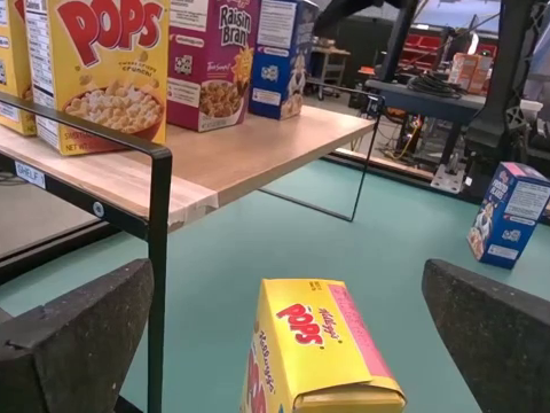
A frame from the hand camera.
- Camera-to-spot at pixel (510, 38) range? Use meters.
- roughly 0.559 m
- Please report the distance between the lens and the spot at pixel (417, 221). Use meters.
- roughly 0.596 m
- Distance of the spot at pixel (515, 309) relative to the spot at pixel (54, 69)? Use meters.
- roughly 0.223 m
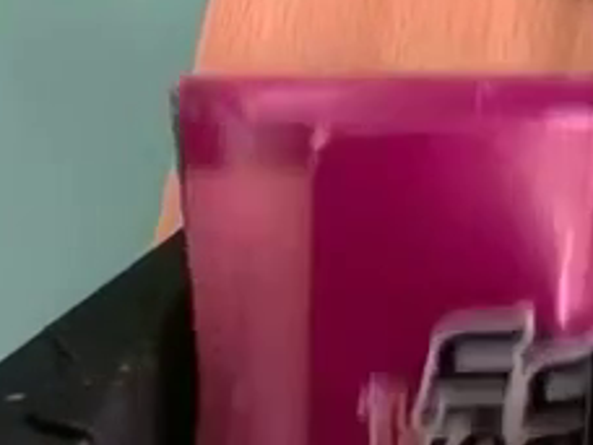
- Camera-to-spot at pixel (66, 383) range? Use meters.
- roughly 0.070 m
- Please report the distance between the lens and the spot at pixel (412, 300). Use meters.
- roughly 0.074 m
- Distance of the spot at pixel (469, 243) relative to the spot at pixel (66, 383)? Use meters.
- roughly 0.034 m
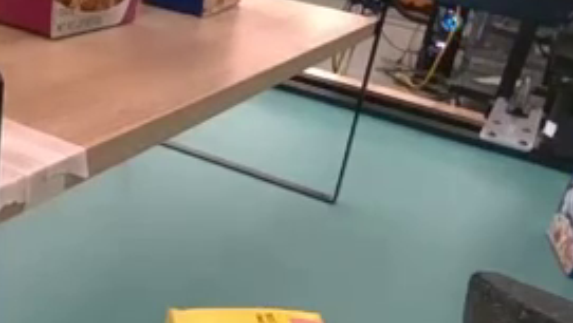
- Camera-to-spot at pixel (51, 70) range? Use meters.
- roughly 0.263 m
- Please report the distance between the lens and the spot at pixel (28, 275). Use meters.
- roughly 0.383 m
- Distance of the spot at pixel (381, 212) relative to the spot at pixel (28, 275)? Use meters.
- roughly 0.296 m
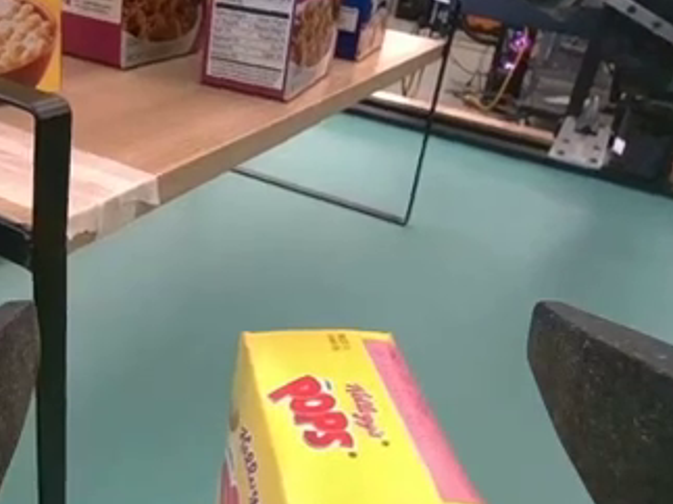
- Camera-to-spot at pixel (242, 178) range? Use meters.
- roughly 0.602 m
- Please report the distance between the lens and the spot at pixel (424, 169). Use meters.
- roughly 0.695 m
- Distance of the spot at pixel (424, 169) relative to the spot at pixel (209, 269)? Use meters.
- roughly 0.314 m
